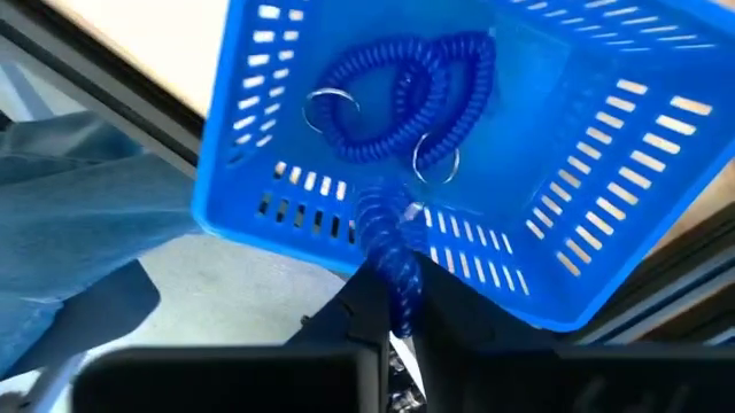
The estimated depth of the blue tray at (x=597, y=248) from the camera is 14.6cm.
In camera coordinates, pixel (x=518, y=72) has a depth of 15.5cm.
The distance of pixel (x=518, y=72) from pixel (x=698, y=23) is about 6.2cm.
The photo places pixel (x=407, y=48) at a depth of 13.5cm.
